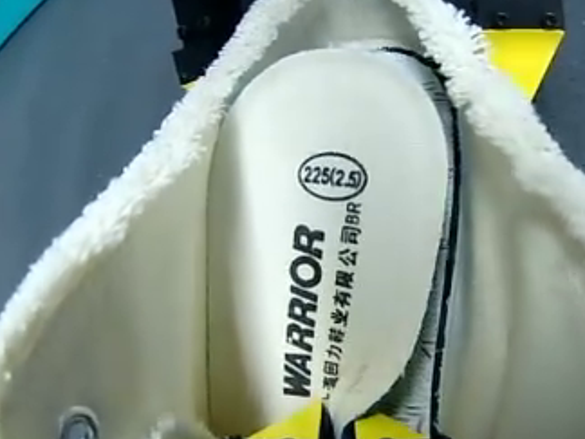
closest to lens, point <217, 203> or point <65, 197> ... point <217, 203>
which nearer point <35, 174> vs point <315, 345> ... point <315, 345>
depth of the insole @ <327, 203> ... 9 cm
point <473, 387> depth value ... 7 cm
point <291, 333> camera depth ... 9 cm
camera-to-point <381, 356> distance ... 8 cm
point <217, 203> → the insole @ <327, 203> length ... 3 cm
